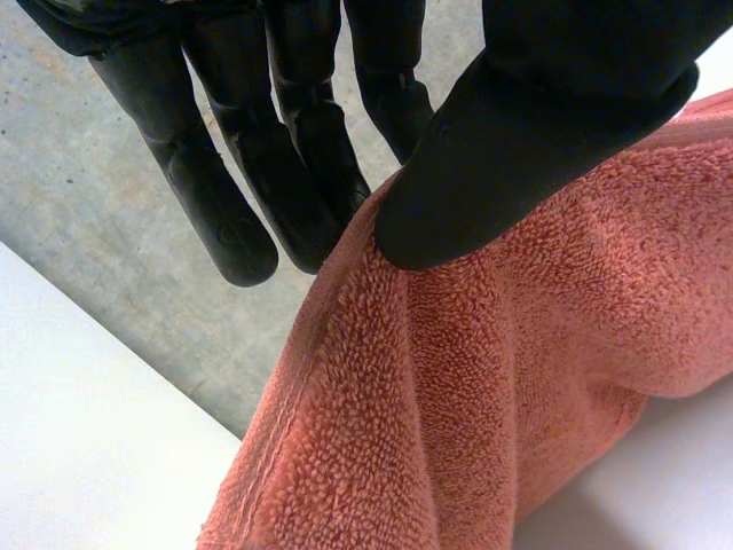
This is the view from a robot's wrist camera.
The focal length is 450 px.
| pixel <355, 126> distance to camera (millimeters) | 662 |
| measured depth of pixel <95, 132> (millimeters) | 599 |
| estimated depth of pixel <141, 419> (millimeters) | 569 |
